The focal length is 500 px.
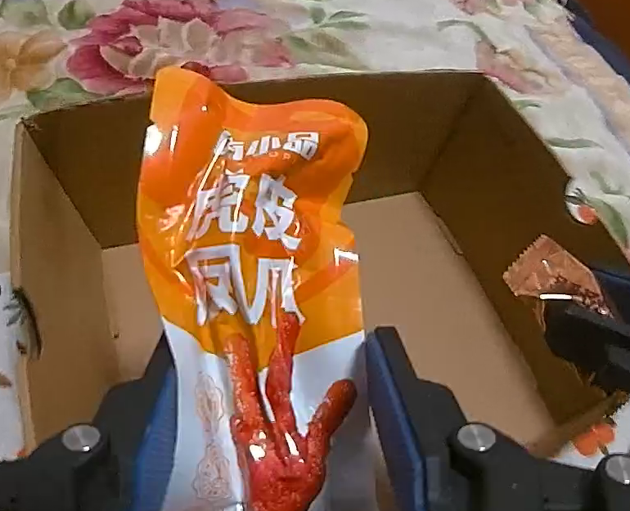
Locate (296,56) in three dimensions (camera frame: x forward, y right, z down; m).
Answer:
(0.565, -0.020, -0.236)

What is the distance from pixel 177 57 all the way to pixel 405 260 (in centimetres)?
35.2

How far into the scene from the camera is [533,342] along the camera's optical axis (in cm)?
33.8

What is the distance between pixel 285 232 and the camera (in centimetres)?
13.5

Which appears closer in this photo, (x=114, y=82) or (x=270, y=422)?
(x=270, y=422)

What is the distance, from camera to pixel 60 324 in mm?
212

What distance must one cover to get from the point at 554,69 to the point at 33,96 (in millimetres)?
719

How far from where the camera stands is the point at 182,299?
116mm

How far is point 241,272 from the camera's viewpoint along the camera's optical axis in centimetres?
12.4

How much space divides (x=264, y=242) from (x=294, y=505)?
6.7cm

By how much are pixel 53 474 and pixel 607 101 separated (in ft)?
2.684

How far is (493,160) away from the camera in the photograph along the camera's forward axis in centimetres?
34.0

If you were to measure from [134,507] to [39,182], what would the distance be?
213 mm

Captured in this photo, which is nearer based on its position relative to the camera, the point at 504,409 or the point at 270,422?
the point at 270,422

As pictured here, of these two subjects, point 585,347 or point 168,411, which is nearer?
point 168,411

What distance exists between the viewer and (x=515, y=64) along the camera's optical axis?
25.87 inches

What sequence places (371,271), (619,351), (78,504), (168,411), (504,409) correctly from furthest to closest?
1. (371,271)
2. (504,409)
3. (619,351)
4. (168,411)
5. (78,504)

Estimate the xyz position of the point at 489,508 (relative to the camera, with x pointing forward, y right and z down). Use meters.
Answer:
(0.065, 0.026, 0.038)

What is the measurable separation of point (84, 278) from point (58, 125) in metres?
0.090

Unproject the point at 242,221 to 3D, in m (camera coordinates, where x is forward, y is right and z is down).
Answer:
(0.130, -0.019, -0.009)

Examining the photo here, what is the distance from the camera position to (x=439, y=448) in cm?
8.1

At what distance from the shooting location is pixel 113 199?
0.976 ft

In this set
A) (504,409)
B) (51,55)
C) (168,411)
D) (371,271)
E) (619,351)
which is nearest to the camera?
(168,411)
